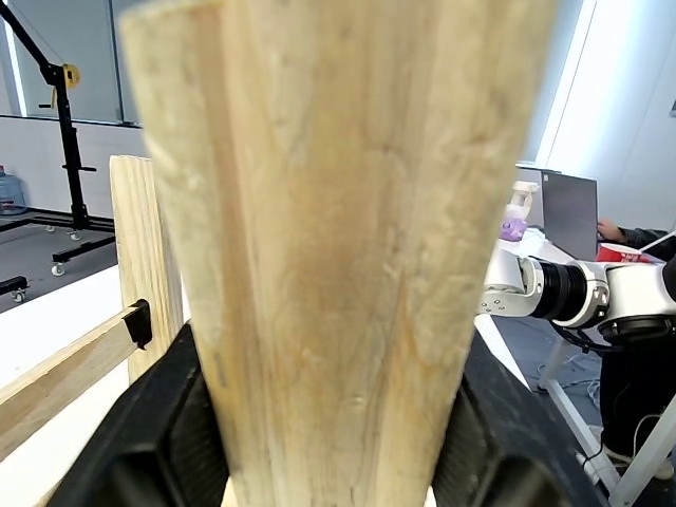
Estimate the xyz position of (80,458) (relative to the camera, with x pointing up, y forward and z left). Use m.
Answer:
(-0.029, 0.050, 0.040)

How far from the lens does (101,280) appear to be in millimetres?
542

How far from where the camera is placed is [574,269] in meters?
0.33

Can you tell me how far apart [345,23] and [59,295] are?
0.62m

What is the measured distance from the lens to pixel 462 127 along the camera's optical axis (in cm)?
4.2

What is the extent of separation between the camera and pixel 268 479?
68 mm

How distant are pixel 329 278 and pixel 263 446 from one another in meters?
0.04

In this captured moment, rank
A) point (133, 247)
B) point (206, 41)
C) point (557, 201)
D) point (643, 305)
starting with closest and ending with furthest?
1. point (206, 41)
2. point (133, 247)
3. point (643, 305)
4. point (557, 201)

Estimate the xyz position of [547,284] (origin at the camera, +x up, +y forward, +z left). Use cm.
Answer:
(-0.8, 32.6, -21.2)

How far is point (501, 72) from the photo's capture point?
0.130 feet

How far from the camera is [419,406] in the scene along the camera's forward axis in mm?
59

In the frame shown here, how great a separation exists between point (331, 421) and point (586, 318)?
364 mm

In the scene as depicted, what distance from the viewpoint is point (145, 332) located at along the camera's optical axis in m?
0.21

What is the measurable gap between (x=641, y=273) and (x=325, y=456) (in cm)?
38.3

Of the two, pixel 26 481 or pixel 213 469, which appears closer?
pixel 213 469

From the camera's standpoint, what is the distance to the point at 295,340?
0.182 ft

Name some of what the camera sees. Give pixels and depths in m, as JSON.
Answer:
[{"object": "leg", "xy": [339, 242], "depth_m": 0.049}]

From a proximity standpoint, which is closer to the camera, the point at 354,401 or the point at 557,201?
the point at 354,401
